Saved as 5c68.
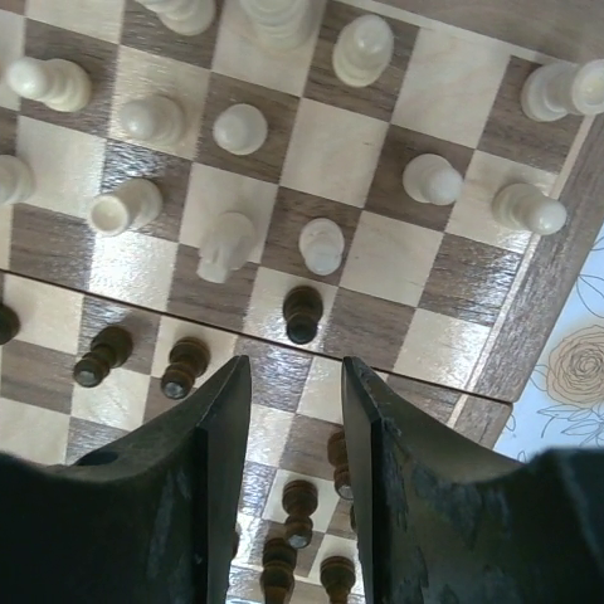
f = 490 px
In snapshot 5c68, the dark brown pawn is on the left.
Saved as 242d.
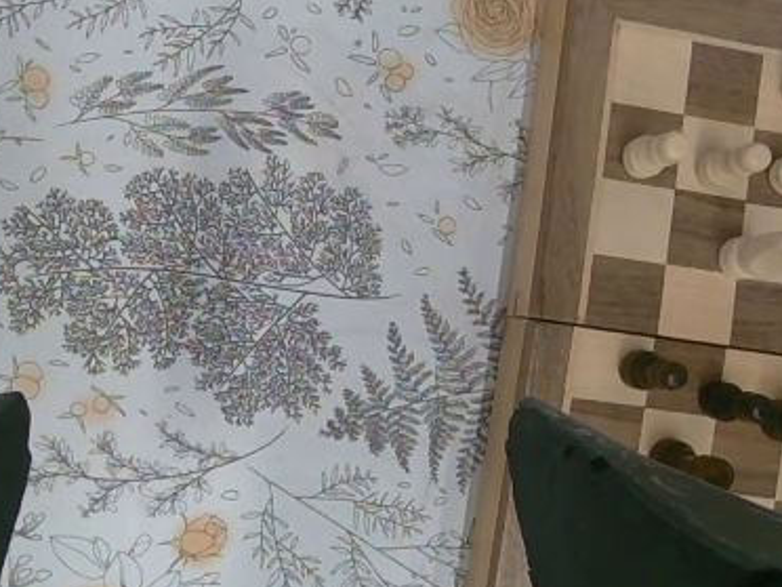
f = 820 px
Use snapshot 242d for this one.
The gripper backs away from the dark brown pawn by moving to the left.
